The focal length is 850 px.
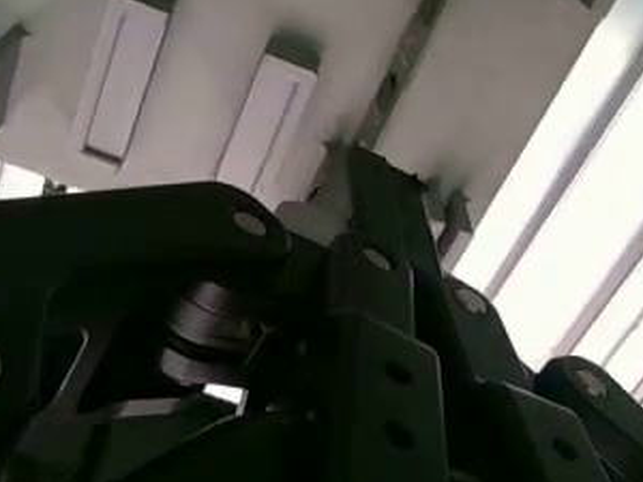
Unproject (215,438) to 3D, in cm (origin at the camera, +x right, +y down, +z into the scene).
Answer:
(-1.1, 2.0, 8.5)

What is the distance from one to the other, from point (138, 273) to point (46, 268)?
0.042ft

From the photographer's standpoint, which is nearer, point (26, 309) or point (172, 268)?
point (26, 309)

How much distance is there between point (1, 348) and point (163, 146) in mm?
208

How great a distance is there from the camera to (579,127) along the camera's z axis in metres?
0.282

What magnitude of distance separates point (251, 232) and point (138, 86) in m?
0.159

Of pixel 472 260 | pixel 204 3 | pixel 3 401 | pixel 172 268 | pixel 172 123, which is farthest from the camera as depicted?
pixel 472 260

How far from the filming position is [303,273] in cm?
12.3

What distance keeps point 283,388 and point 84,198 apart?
3.5 centimetres

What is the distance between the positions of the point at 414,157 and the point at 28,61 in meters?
0.127

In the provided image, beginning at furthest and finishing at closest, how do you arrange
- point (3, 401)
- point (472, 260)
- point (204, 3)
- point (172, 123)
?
point (472, 260) > point (172, 123) > point (204, 3) > point (3, 401)

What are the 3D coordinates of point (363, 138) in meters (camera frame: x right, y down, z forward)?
(0.013, -0.033, 0.275)

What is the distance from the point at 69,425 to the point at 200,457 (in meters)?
0.024

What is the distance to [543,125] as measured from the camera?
28.1 centimetres

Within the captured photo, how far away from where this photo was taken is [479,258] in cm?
30.9

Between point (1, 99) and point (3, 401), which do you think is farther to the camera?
point (1, 99)

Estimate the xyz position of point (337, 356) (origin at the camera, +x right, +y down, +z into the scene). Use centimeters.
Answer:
(0.2, 1.3, 9.5)

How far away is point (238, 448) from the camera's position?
0.277 feet

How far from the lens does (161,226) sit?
106 millimetres

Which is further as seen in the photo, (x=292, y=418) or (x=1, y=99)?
(x=1, y=99)

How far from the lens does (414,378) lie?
0.097 m

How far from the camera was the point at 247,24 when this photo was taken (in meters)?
0.258

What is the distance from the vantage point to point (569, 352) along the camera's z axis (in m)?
0.331
